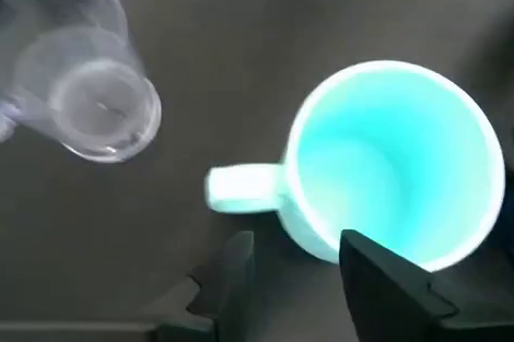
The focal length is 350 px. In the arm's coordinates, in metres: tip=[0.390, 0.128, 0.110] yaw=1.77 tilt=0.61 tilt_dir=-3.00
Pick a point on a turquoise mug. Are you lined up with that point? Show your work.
Turquoise mug: pixel (389, 172)
Where the gripper would land if lowered straight down: (272, 258)
Error right in the image ≈ 0.069 m
Error up in the image ≈ 0.049 m
Image right, in the arm's axes = (cos(yaw), sin(yaw)) = (cos(1.77), sin(1.77)) = (-0.198, 0.980)
Image up, in the arm's axes = (-sin(yaw), cos(yaw)) = (-0.980, -0.198)
Move = error right × image right + error up × image up = 0.069 × (-0.198, 0.980) + 0.049 × (-0.980, -0.198) = (-0.062, 0.058) m
Target = tip + move = (0.390, 0.128) + (-0.062, 0.058) = (0.328, 0.186) m
Length of the move = √((-0.062)² + 0.058²) = 0.085 m
Lined up (within 0.02 m)? 0.085 ≥ 0.02, so no
